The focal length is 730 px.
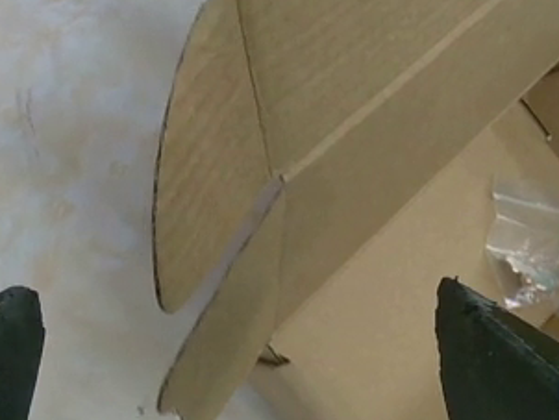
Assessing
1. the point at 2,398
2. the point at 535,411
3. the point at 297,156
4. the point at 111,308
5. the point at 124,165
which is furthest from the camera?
the point at 124,165

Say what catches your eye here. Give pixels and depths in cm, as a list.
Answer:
- box [422, 321]: 30.5 cm

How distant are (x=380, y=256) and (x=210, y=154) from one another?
199 mm

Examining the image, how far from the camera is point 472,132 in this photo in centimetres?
23.7

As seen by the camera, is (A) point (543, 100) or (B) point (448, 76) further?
(A) point (543, 100)

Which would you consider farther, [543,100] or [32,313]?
[543,100]

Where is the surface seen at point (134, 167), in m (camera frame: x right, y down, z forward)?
(-0.064, -0.019, 0.314)

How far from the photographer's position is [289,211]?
0.506ft

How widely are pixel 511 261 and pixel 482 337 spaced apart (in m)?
0.21

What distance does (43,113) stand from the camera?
0.32 m

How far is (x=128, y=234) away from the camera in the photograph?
11.95 inches

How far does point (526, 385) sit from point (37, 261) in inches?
9.15

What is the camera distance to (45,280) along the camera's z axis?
29.1 cm

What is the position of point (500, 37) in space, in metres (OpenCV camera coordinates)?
(0.057, -0.045, 0.192)

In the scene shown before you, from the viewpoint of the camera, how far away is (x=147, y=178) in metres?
0.31

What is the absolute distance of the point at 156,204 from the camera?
106 mm

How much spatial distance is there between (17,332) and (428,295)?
21.0 centimetres

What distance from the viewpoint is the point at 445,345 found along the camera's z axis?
0.471ft
